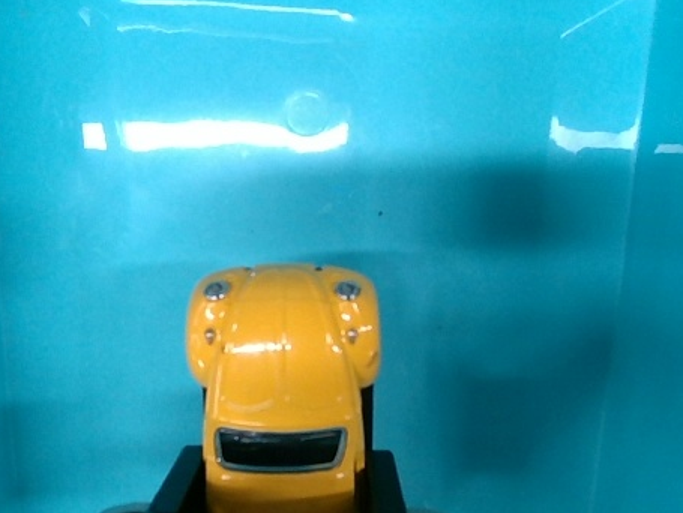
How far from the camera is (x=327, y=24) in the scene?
7.64 inches

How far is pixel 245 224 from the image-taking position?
205 mm

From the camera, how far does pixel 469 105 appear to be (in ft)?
0.648

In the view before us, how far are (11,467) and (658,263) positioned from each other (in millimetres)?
240

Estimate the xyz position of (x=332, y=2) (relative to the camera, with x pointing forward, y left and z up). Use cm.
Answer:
(19.3, 0.3, 8.3)

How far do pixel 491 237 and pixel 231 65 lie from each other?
10.6cm

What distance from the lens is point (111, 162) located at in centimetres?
20.1

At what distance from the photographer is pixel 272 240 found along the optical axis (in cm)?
20.6

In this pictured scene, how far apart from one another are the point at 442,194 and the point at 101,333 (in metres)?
0.133

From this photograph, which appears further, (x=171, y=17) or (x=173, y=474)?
(x=171, y=17)

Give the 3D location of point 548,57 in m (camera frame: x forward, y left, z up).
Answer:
(0.194, -0.067, 0.065)

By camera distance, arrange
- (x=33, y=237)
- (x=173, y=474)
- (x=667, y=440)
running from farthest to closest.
1. (x=33, y=237)
2. (x=667, y=440)
3. (x=173, y=474)

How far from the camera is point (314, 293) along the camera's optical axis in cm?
14.0

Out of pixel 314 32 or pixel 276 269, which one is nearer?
pixel 276 269

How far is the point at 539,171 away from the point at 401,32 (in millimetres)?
65

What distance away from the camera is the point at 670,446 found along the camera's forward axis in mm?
178

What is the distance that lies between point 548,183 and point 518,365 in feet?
0.213

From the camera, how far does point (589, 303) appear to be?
20.6 centimetres

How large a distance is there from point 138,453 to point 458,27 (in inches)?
7.57

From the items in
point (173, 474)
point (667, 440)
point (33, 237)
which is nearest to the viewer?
point (173, 474)

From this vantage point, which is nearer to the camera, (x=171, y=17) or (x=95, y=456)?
(x=171, y=17)

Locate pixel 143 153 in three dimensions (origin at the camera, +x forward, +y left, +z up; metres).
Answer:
(0.201, 0.069, 0.035)

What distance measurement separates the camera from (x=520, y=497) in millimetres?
218
